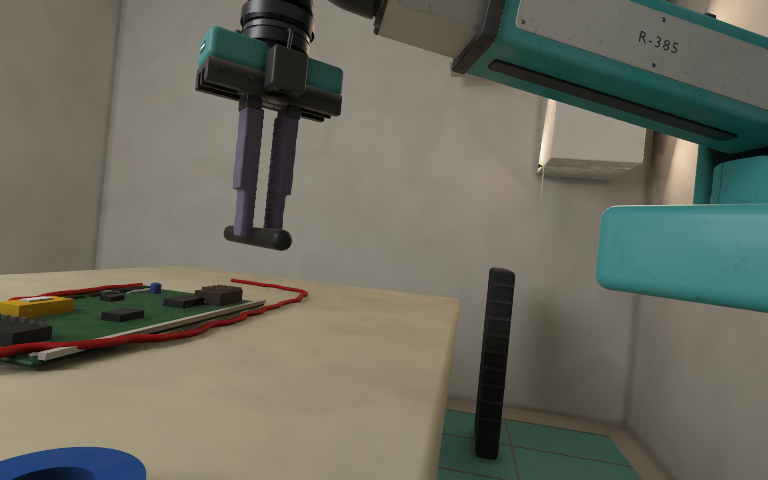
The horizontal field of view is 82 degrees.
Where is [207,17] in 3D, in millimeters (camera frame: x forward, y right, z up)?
(3130, -1246, 1570)

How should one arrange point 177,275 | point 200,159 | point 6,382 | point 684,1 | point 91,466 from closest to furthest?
point 91,466, point 6,382, point 177,275, point 684,1, point 200,159

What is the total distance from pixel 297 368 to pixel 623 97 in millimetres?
514

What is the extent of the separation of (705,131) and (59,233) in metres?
3.508

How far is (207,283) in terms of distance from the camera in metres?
1.399

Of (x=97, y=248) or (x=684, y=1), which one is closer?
(x=684, y=1)

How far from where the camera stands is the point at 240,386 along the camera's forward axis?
1.696 feet

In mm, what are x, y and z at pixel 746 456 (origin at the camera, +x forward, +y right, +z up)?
(1504, 1229, -734)

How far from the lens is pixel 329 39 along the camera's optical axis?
9.705ft

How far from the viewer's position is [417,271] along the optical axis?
2.813m

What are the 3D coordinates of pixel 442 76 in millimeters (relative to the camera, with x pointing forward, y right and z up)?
(2813, 371, 1037)

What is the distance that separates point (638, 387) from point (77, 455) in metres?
2.765

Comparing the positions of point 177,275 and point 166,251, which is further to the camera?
point 166,251

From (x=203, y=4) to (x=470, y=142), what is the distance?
2.134 meters

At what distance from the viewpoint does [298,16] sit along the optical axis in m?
0.403

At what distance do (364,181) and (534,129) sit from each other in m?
1.100

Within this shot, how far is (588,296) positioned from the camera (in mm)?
2622

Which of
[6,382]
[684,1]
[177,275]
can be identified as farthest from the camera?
[684,1]

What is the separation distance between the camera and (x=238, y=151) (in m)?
0.414

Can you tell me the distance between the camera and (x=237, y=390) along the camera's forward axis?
503 millimetres

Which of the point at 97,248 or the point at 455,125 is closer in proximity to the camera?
the point at 455,125

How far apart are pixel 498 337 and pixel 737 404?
2.827 ft

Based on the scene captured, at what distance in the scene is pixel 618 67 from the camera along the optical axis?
0.432 meters
